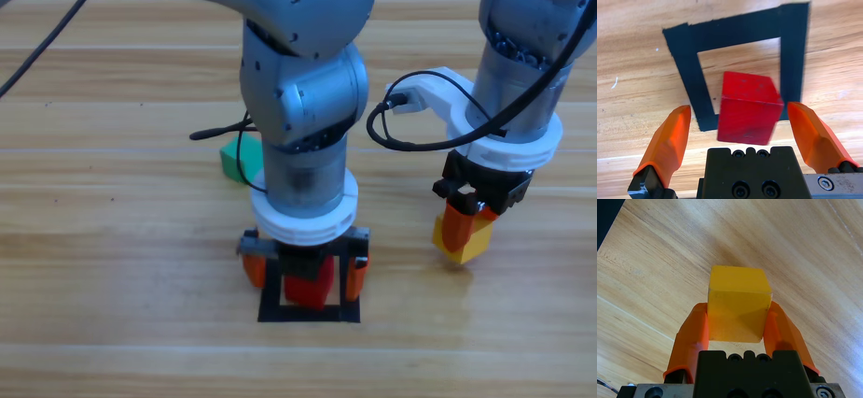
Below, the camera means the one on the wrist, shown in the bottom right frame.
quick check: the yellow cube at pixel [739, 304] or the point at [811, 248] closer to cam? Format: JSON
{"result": "yellow cube at pixel [739, 304]"}
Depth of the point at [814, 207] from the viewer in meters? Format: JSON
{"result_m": 0.143}
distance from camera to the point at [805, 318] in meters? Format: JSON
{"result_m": 0.203}
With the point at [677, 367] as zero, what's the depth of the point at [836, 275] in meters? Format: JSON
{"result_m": 0.086}
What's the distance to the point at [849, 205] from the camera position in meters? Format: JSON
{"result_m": 0.142}
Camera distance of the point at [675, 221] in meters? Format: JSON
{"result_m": 0.151}
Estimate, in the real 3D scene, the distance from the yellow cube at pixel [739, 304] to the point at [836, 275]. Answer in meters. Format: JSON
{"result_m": 0.106}
